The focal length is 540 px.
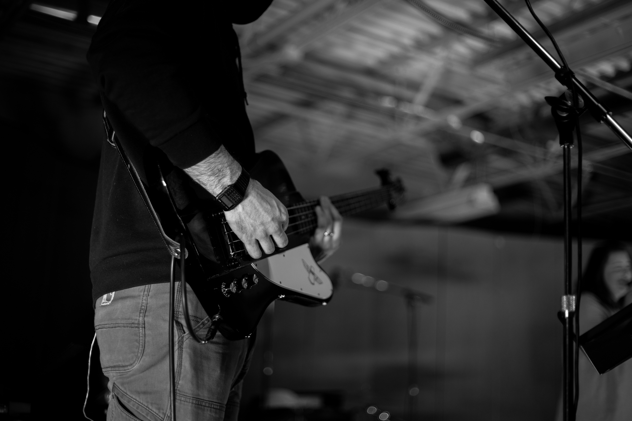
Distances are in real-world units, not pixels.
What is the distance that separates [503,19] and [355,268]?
6.87m

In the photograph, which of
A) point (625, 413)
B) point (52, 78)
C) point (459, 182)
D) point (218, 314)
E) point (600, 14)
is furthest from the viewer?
point (459, 182)

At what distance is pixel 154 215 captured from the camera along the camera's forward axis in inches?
43.1

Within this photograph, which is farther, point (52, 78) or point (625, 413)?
point (52, 78)

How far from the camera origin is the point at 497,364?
28.3 ft

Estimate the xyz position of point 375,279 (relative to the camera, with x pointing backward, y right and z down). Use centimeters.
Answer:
(-793, 87, 102)

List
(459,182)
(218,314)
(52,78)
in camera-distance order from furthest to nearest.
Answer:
1. (459,182)
2. (52,78)
3. (218,314)

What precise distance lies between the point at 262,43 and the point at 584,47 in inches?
96.1

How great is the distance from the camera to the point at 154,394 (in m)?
1.05

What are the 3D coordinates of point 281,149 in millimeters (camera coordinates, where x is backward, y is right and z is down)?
(-7574, -494, -859)

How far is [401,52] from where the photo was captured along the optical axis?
5.13 meters

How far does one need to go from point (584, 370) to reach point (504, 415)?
6.41 metres

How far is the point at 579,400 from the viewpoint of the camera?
273 cm

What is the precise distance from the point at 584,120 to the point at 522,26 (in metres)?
4.06

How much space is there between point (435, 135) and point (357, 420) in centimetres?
399

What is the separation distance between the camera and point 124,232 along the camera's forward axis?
44.3 inches

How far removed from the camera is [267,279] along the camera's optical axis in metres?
1.26

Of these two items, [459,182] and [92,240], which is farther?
[459,182]

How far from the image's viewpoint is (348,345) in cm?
788

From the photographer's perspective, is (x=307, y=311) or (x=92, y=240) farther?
(x=307, y=311)

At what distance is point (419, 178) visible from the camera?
884 centimetres

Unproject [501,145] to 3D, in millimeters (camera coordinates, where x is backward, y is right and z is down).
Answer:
(-6195, 2143, -751)

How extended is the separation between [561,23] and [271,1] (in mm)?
3212
